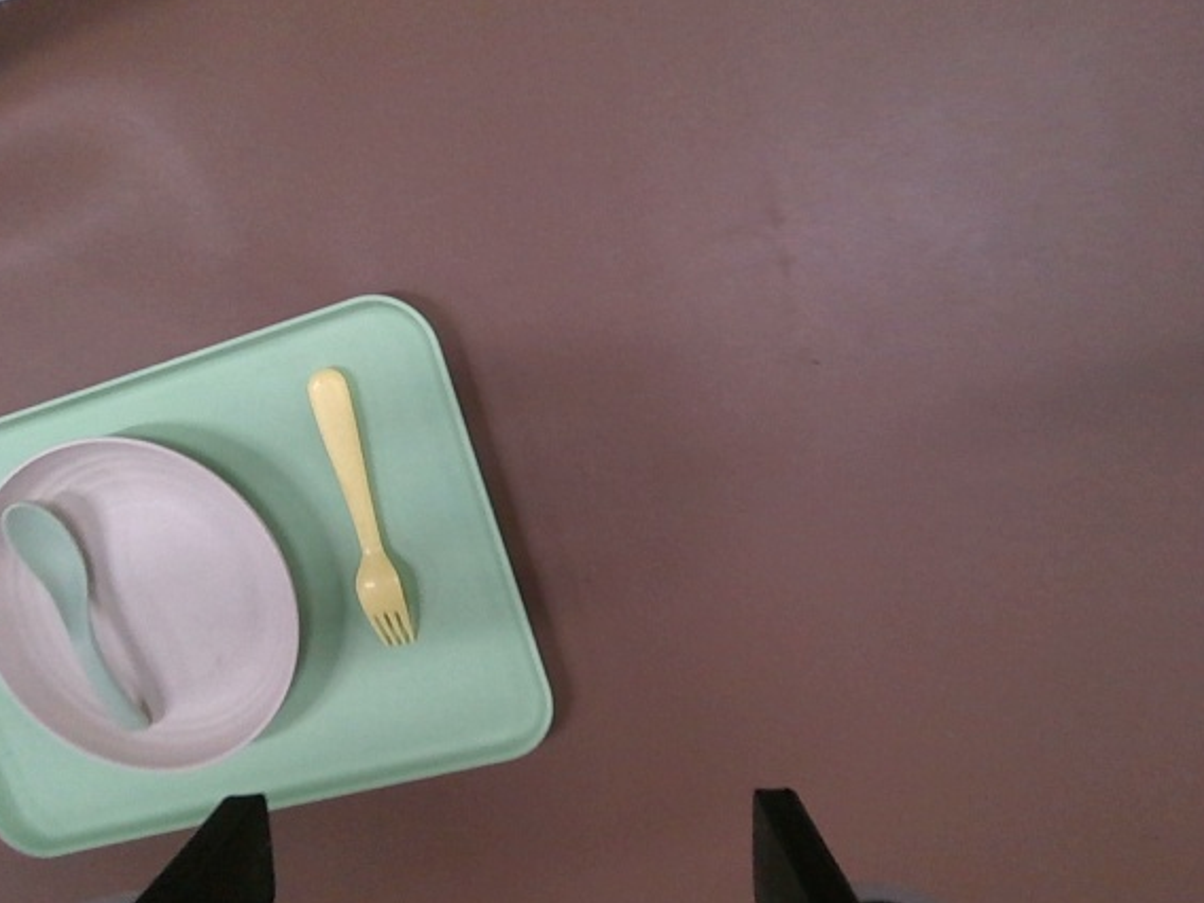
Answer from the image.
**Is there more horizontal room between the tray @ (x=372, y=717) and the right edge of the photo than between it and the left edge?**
yes

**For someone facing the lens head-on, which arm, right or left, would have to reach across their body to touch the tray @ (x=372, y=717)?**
left

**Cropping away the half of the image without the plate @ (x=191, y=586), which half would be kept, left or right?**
left

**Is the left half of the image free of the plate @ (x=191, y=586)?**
no

